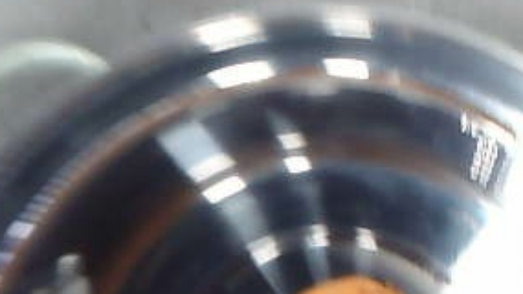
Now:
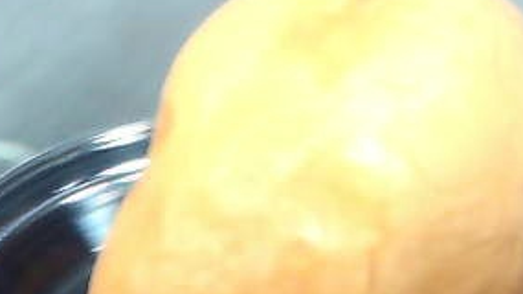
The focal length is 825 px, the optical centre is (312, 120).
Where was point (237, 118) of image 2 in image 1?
moved
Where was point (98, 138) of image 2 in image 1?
[195, 41]
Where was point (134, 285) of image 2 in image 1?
moved
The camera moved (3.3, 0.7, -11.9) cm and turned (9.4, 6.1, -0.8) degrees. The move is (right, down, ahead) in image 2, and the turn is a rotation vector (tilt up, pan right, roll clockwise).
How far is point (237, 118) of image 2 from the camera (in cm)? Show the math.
Match in image 1: it moved, so can't triangulate
Depth ≈ 9.8 cm
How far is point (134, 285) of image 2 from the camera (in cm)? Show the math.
Match in image 1: it moved, so can't triangulate
Depth ≈ 10.2 cm
